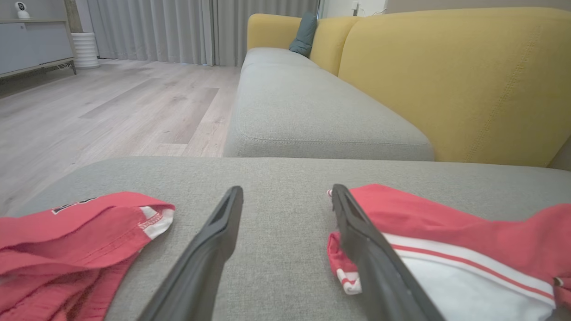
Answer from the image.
The distance from the camera to the spot at pixel (166, 132) is 4.2 ft.
The camera depth at the spot at pixel (180, 90) is 6.7 ft.
Seen from the camera, the spot at pixel (311, 277) lies at a depth of 0.6 ft.
The camera depth at the spot at pixel (268, 265) is 0.6 ft.
Measured from the camera, the spot at pixel (322, 122) is 1.9 ft away.
The segment joining the spot at pixel (67, 96) and the spot at pixel (311, 277) has a length of 7.5 ft.
